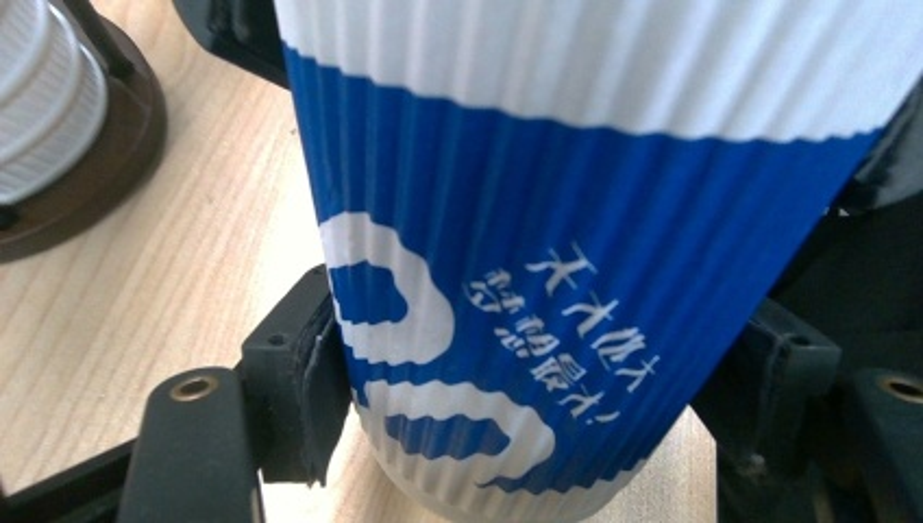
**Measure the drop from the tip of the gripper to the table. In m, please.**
0.048

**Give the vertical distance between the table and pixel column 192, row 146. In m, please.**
0.000

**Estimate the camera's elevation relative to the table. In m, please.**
0.152

